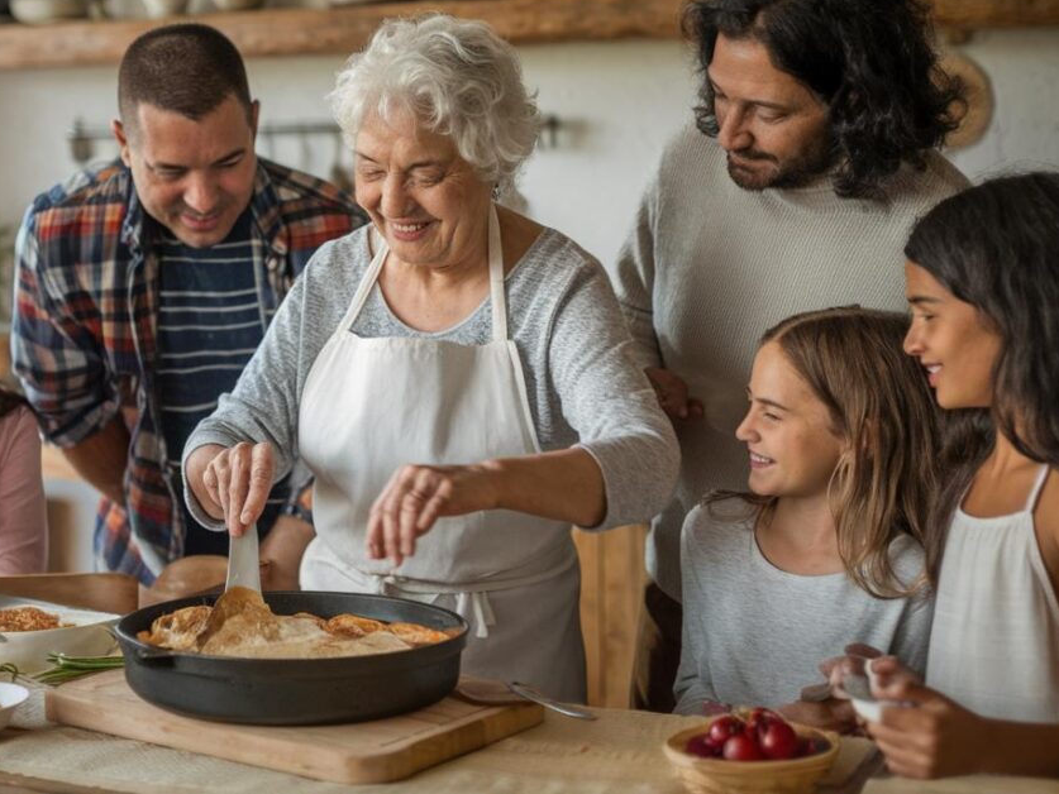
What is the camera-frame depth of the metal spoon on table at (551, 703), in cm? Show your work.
Opposite edges: (508, 687), (595, 719)
Physical size across the line of sight: about 10.6 cm
Size in pixels = sqrt((595 - 508)^2 + (719 - 687)^2) = 93 px
Focal length: about 1580 px
Distance from the camera = focal length * physical size / size in pixels = 1580 * 10.6 / 93 = 180.1 cm
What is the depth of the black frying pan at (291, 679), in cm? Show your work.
Opposite edges: (116, 640), (467, 640)
Physical size across the line of sight: about 37.6 cm
Size in pixels = 467 - 116 = 351 px
Distance from the camera = focal length * physical size / size in pixels = 1580 * 37.6 / 351 = 169.3 cm
